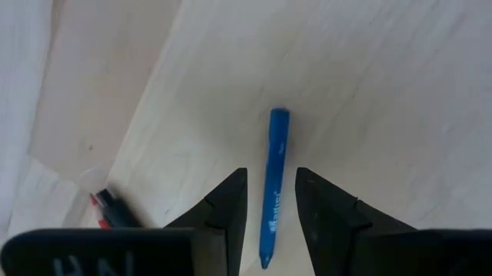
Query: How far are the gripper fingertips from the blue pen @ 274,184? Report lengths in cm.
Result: 0.4 cm.
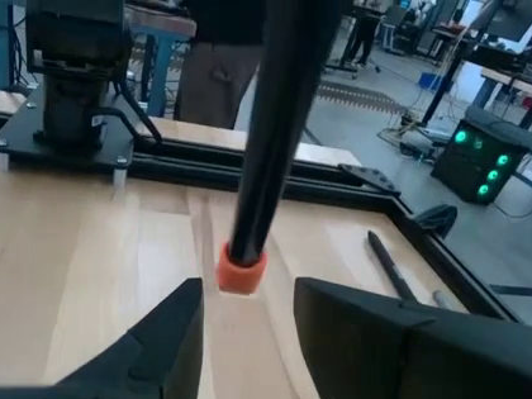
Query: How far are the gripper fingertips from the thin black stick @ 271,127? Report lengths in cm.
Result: 5.8 cm.
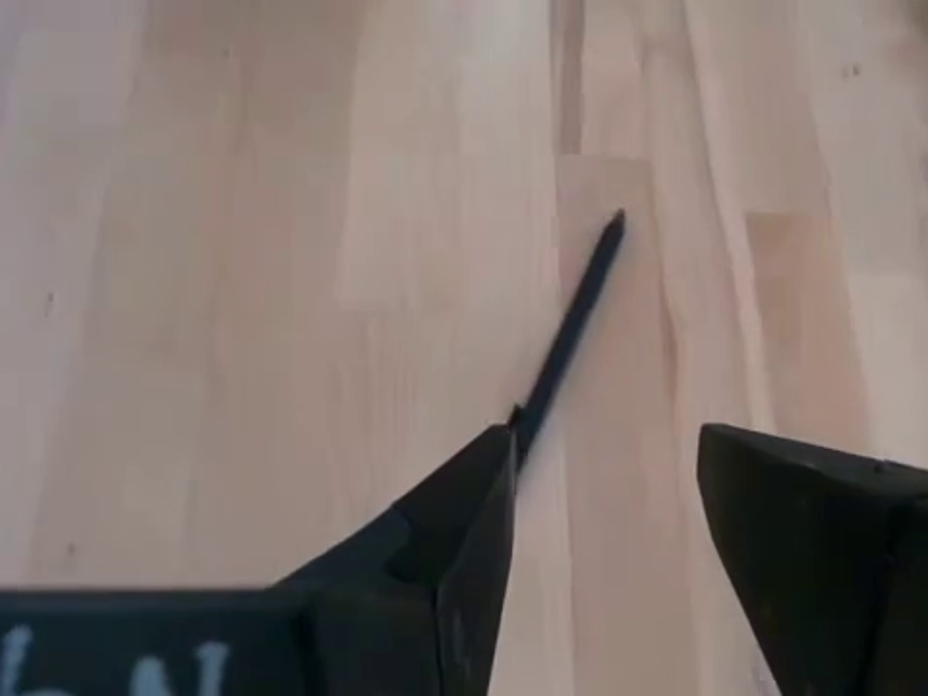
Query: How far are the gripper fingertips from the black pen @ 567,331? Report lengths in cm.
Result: 16.7 cm.
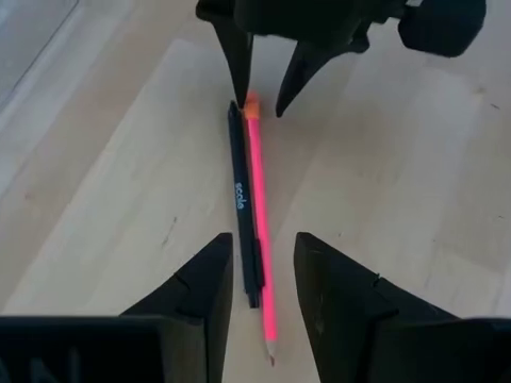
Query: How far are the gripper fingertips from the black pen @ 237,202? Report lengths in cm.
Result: 12.5 cm.
